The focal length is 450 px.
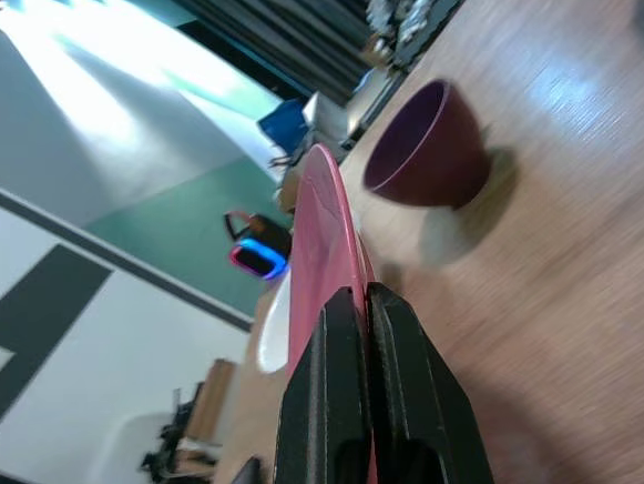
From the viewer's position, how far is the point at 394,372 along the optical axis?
0.074 metres

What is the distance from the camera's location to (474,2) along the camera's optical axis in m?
0.635

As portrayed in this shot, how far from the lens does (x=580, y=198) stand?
23.7cm

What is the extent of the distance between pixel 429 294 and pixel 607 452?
15.8cm

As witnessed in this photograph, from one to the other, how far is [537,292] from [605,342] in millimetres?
49

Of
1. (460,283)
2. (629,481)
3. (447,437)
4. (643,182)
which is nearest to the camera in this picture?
(447,437)

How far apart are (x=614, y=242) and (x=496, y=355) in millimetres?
75

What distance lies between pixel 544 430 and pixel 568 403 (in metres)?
0.014

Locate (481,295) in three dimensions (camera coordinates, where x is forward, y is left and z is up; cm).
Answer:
(26.1, -9.2, -3.1)

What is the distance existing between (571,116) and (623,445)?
0.670ft

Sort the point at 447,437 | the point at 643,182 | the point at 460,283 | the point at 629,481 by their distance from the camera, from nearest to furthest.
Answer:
the point at 447,437 < the point at 629,481 < the point at 643,182 < the point at 460,283

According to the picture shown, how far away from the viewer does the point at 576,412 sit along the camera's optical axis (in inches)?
6.83

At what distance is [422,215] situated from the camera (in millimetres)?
385

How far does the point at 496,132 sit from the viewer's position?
35.5 centimetres

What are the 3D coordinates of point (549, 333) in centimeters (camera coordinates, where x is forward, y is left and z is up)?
(20.6, -10.4, -4.2)

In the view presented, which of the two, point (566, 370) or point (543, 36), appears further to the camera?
point (543, 36)

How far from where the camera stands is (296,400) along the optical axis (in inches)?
2.84

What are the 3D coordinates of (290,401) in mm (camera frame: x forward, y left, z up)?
(73, 5, -26)

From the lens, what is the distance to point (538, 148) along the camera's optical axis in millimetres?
295

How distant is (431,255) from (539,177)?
0.301 ft

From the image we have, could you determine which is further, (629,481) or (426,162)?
(426,162)

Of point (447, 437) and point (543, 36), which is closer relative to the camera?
point (447, 437)

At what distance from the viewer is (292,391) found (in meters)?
0.075
